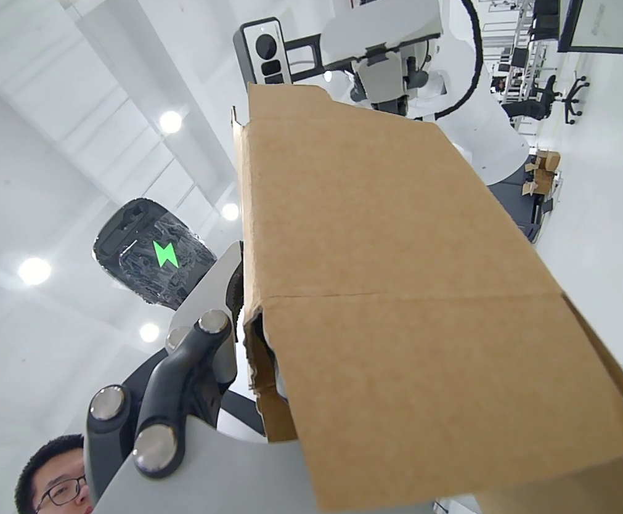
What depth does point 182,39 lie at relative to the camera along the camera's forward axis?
136.59 inches

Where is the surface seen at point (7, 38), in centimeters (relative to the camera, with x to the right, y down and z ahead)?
(-256.7, -186.7, 197.5)

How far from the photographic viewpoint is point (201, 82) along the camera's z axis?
3.789 m

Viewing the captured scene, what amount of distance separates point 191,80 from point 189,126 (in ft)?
1.973

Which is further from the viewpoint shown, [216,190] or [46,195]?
[216,190]

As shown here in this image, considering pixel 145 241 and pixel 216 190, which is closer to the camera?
pixel 145 241

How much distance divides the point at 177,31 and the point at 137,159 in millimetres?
1809

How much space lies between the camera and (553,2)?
2045 millimetres

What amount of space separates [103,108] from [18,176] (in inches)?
41.49

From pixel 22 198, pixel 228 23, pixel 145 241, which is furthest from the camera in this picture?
pixel 228 23

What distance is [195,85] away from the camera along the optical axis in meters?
3.586

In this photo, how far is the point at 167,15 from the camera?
128.32 inches

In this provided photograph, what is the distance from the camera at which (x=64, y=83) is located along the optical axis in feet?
7.880

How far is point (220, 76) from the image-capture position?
4009mm

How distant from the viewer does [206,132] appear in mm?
4036

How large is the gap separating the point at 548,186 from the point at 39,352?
19.527ft

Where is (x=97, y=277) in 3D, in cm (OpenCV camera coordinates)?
(-247.4, 24.3, 308.9)
